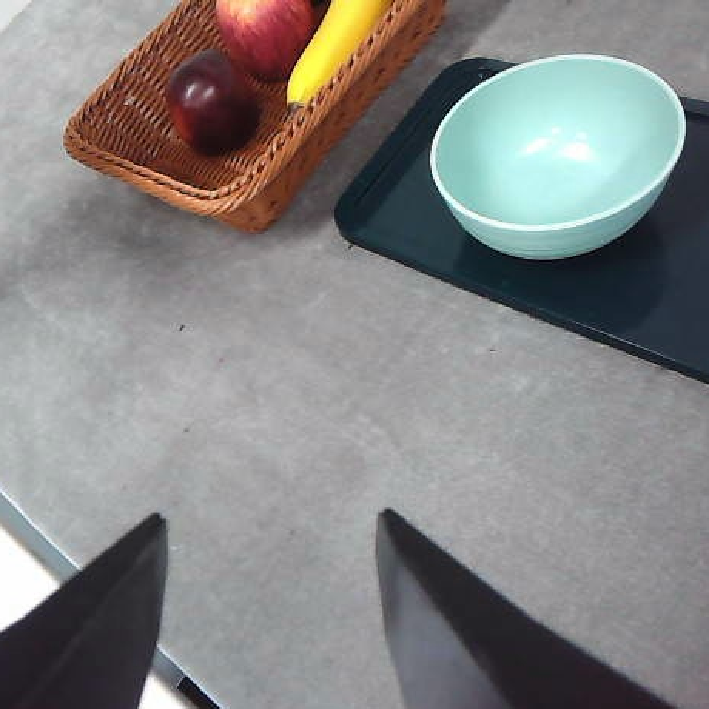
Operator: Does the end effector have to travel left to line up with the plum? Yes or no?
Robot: yes
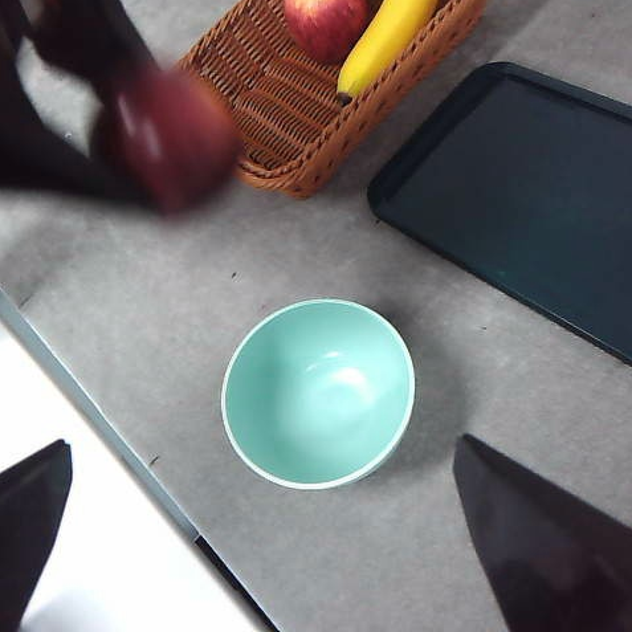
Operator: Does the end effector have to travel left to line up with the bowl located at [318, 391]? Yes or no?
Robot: no
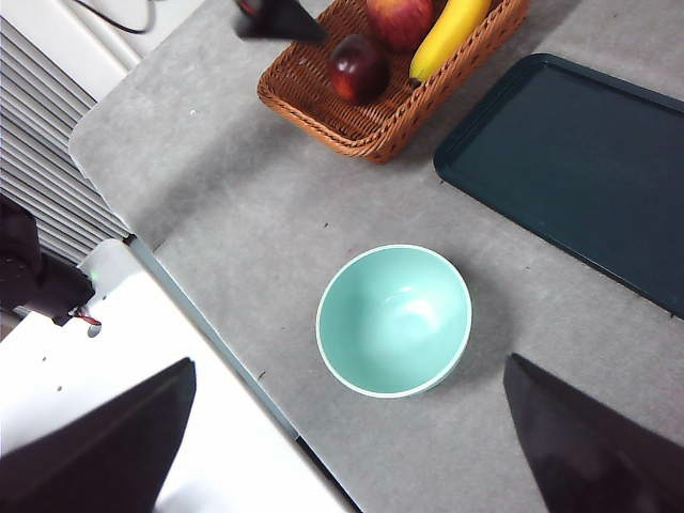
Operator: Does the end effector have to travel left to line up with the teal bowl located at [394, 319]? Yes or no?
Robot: no
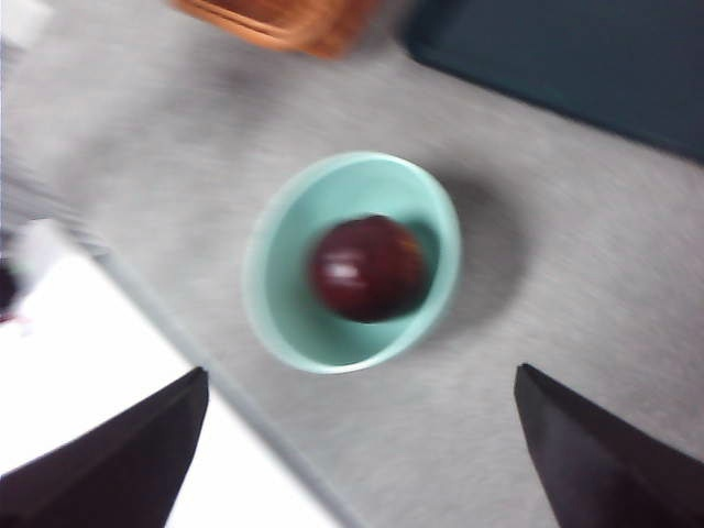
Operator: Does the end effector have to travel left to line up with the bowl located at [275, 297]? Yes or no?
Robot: yes
